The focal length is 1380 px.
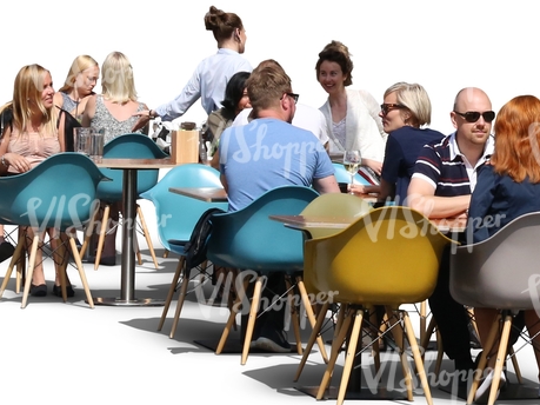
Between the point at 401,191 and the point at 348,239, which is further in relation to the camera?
the point at 401,191

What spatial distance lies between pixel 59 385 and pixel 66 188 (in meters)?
2.43

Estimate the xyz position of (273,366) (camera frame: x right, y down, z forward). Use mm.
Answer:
(19, 907, 7623)

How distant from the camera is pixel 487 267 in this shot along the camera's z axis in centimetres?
646

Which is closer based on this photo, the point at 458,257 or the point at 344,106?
the point at 458,257

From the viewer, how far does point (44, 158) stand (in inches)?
387

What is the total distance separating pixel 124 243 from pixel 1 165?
104 centimetres

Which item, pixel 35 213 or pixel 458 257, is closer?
pixel 458 257

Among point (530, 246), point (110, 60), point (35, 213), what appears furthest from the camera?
point (110, 60)

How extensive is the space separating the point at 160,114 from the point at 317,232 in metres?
4.34

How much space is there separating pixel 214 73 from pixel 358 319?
185 inches

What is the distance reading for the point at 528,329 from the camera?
6808 mm

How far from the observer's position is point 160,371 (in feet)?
24.4

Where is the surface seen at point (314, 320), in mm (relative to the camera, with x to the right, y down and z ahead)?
(251, 664, 7755)

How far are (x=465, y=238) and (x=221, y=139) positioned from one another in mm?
1771

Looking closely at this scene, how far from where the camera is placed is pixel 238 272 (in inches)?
325

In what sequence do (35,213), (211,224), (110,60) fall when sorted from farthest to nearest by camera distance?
(110,60) > (35,213) > (211,224)

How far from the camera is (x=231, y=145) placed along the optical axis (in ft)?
25.4

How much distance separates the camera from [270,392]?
694 centimetres

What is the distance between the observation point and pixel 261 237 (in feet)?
24.8

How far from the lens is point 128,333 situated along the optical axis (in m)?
8.53

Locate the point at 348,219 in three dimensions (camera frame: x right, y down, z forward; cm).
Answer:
(39, 8, 678)

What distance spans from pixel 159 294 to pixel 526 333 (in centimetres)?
369
